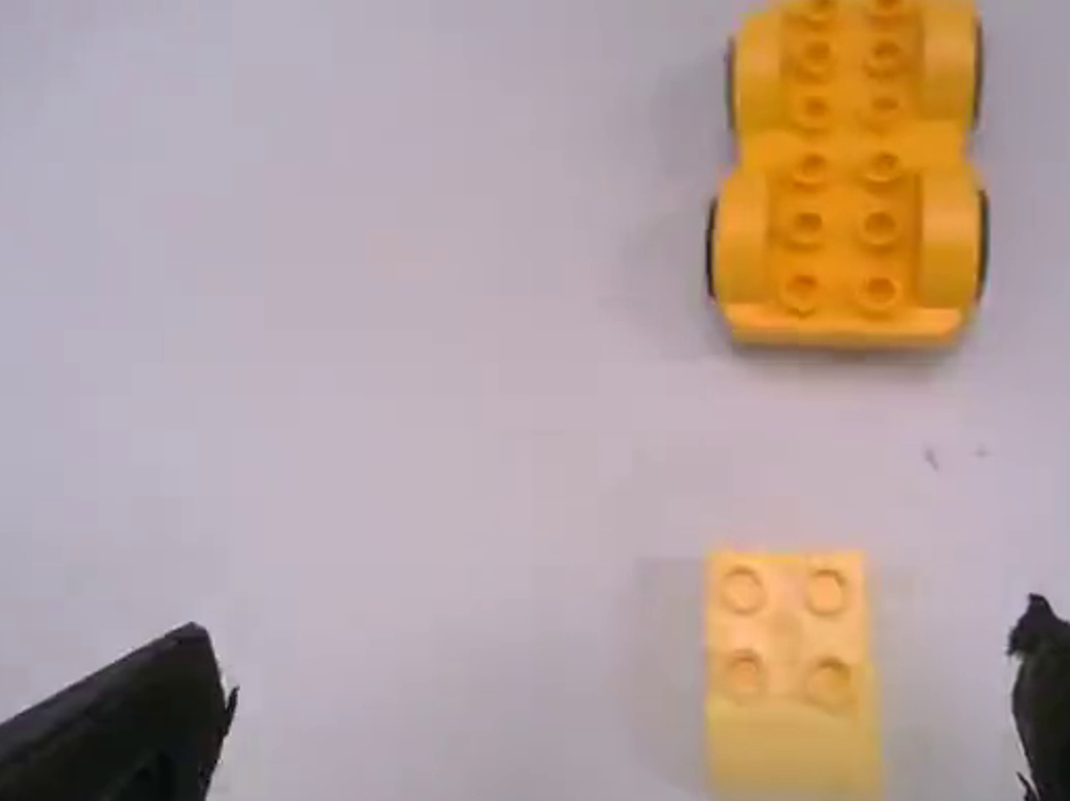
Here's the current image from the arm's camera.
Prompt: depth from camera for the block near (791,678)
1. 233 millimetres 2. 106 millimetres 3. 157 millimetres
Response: 3. 157 millimetres

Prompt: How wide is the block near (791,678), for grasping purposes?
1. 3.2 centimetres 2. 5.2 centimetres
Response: 1. 3.2 centimetres

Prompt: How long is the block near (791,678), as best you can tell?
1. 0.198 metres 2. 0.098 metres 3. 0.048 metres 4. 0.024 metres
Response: 3. 0.048 metres

